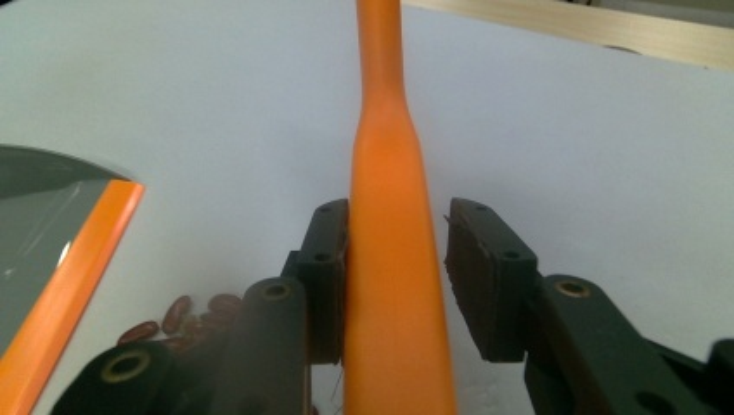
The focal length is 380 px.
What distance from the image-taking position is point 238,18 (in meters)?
0.320

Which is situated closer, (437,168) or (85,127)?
(437,168)

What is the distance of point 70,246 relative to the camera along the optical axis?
0.602 ft

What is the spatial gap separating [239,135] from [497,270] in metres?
0.191

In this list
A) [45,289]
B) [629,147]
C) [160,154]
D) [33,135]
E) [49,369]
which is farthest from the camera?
[33,135]

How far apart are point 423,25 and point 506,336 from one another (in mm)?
273

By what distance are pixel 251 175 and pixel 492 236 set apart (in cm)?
15.3

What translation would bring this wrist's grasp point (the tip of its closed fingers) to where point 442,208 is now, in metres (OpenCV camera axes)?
(0.028, -0.008, 0.069)

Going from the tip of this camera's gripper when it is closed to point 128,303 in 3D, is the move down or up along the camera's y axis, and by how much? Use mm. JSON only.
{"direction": "down", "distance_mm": 33}

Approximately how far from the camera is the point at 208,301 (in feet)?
0.525

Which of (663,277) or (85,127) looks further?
(85,127)

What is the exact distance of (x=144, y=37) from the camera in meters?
0.313

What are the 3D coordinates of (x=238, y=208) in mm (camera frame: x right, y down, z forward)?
(-65, 0, 191)

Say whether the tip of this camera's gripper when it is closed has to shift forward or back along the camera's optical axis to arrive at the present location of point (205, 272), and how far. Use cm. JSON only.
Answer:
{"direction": "forward", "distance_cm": 5.6}

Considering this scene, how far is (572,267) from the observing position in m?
0.158

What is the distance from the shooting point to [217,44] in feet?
0.970

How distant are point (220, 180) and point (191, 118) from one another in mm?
65

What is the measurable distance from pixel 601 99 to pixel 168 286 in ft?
0.835

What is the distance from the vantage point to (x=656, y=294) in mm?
148

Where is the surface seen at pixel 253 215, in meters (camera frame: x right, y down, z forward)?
(-0.056, 0.004, 0.187)

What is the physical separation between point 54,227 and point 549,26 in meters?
0.372

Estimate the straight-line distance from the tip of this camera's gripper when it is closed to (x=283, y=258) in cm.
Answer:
7.6

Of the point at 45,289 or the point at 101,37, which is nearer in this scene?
the point at 45,289

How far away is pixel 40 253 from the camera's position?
0.599 ft

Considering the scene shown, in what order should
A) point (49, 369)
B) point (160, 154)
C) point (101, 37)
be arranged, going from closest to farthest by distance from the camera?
1. point (49, 369)
2. point (160, 154)
3. point (101, 37)

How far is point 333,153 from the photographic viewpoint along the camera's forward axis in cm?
21.0

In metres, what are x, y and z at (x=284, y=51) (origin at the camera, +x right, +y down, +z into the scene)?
(-0.061, -0.118, 0.282)
